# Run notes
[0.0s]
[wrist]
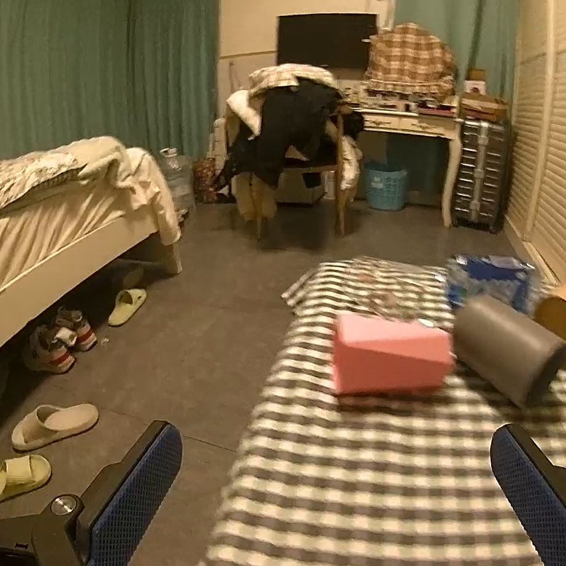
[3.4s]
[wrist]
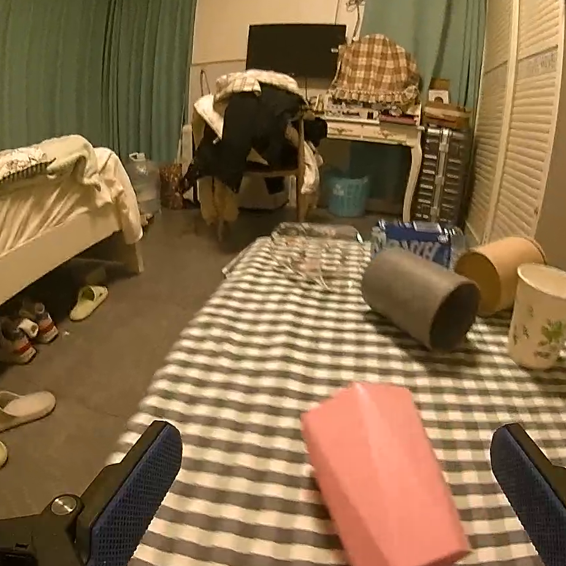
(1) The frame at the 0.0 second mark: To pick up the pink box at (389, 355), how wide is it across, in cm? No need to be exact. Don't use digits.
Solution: six centimetres
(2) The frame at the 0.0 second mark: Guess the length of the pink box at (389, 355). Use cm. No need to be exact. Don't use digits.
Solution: ten centimetres
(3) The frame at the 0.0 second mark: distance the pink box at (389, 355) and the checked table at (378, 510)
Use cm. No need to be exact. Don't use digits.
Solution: twelve centimetres
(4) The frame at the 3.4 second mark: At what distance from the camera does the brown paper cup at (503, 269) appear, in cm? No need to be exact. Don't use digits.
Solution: thirty-six centimetres
